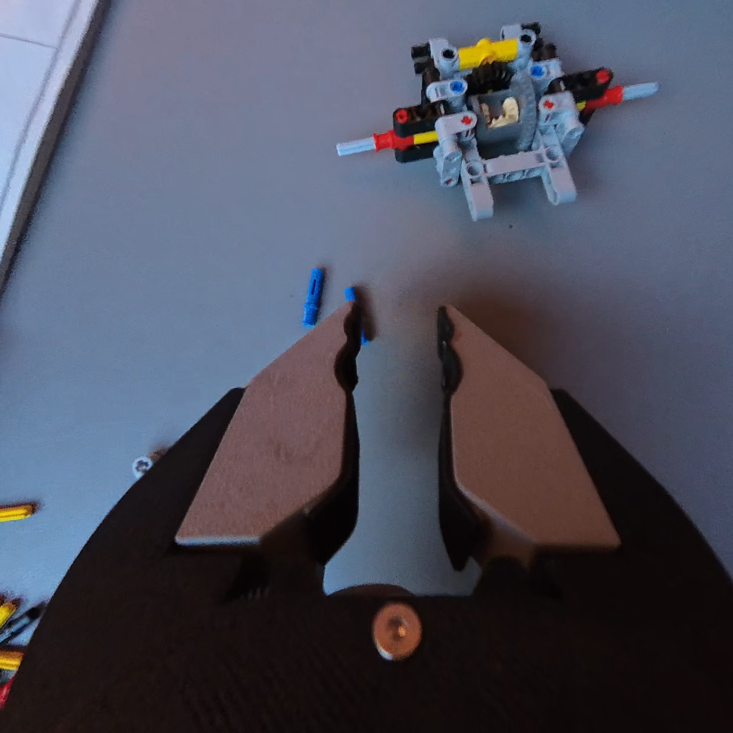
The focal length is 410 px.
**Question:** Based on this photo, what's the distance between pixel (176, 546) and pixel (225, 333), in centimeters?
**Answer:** 11.8

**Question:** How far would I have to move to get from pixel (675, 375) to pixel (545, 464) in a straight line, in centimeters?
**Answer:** 12.9

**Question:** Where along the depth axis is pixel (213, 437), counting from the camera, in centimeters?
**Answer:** 8.5

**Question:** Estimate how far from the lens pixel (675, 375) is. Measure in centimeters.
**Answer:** 15.9

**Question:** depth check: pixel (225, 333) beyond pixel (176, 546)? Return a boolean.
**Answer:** true

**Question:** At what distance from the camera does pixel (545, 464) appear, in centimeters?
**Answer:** 7.5

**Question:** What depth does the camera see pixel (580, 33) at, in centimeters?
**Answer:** 17.8

